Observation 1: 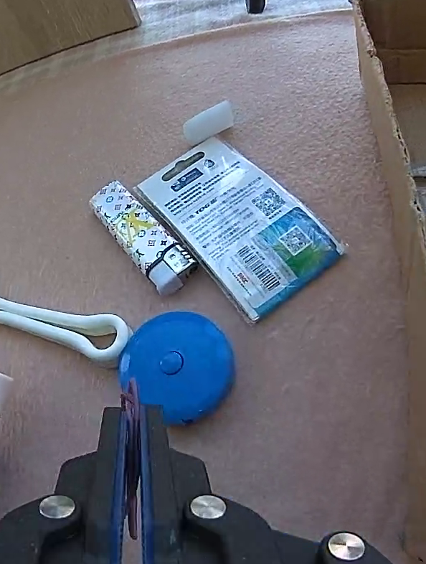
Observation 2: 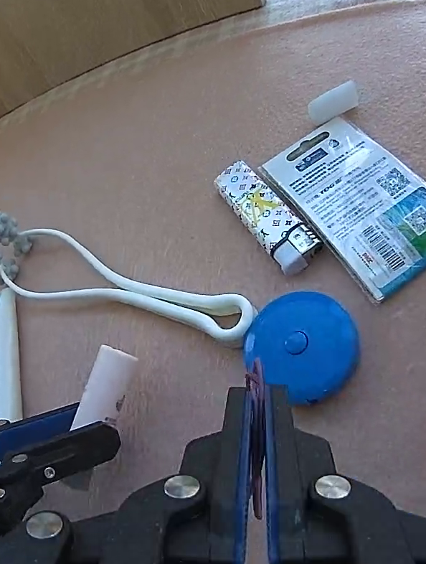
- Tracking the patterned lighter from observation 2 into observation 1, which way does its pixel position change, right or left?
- left
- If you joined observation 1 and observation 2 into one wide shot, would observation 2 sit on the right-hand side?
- no
